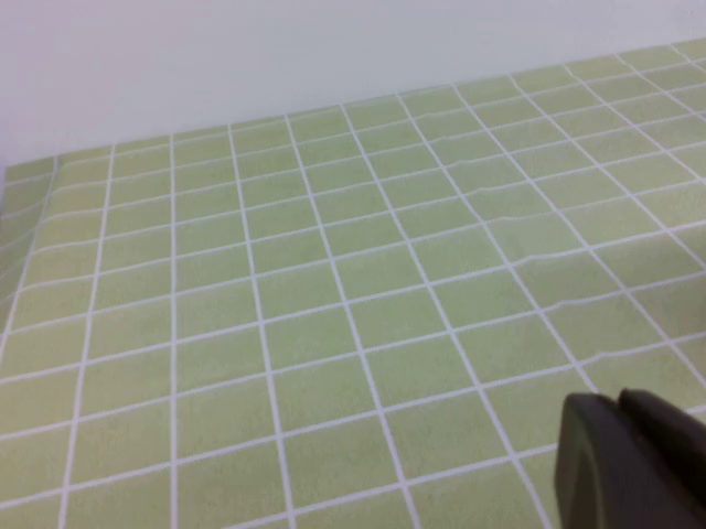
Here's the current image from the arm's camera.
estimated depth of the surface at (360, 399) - 11.7 inches
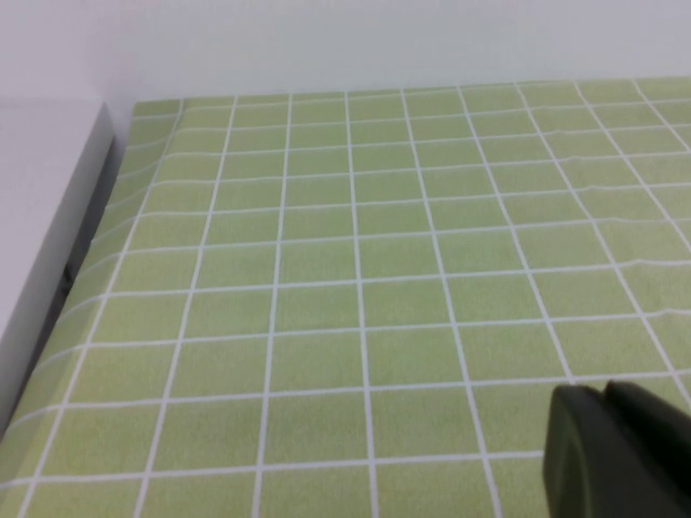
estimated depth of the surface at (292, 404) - 11.3 inches
